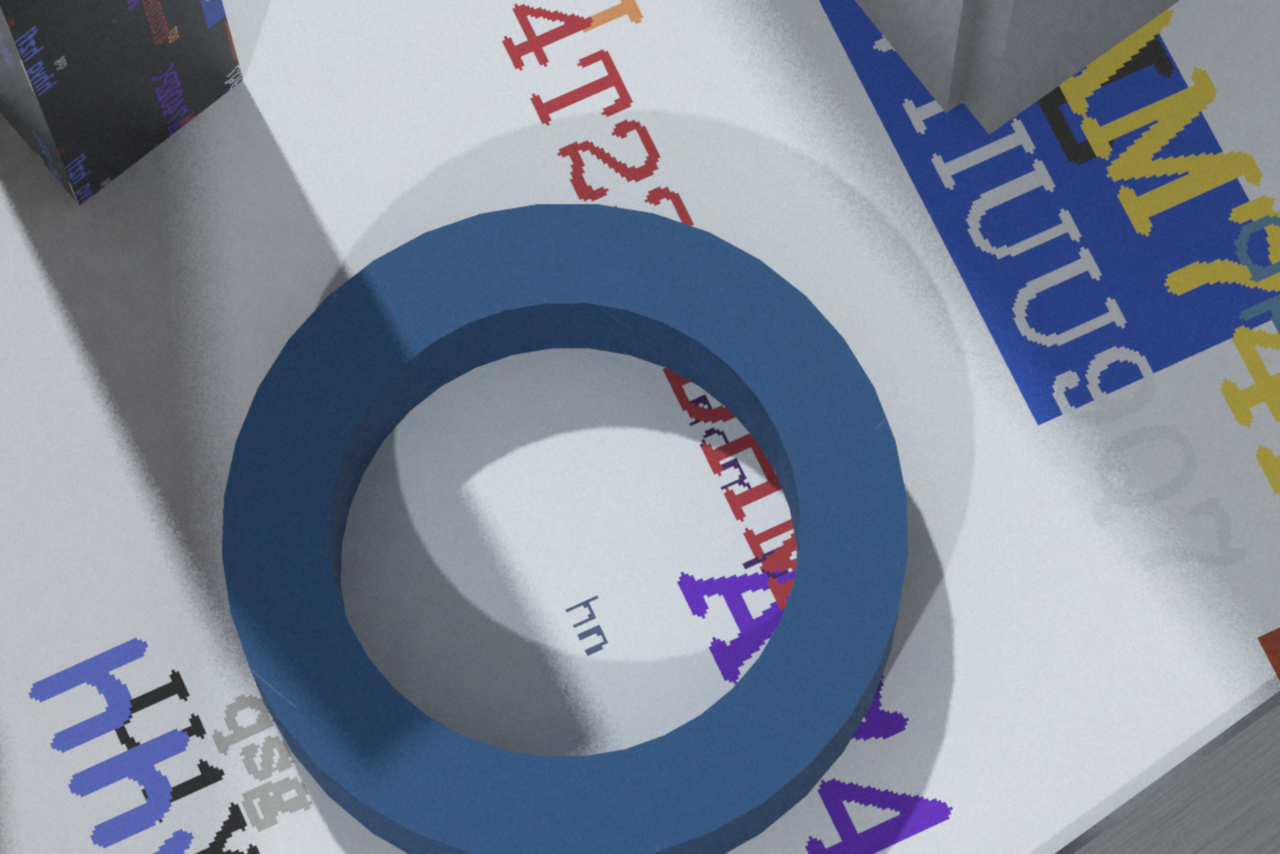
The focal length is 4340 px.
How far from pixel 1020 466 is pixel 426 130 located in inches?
4.61

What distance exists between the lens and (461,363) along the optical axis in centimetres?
72.6

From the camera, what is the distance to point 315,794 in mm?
711

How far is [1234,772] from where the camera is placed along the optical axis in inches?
27.47

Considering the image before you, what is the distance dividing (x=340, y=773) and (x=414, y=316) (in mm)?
77

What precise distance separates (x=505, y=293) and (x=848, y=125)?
7.3 centimetres

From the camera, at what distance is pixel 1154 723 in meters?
0.713

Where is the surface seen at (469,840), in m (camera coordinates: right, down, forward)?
(-0.027, 0.065, 0.684)

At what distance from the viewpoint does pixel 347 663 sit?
27.26 inches

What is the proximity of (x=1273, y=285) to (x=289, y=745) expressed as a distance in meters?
0.183

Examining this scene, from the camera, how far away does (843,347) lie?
27.83 inches

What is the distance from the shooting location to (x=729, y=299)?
71.0 cm

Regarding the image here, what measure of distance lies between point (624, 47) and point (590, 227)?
0.158 ft

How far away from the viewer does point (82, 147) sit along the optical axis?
2.366 ft

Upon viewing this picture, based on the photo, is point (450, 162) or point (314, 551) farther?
point (450, 162)

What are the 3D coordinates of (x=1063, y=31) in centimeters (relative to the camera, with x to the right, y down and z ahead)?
(7.0, -6.6, 71.9)

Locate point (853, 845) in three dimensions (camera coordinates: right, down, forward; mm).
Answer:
(35, 68, 707)

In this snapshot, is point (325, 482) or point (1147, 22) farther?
point (1147, 22)

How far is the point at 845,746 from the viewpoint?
710 millimetres

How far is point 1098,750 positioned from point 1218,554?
39 millimetres

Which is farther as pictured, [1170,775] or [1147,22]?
[1147,22]
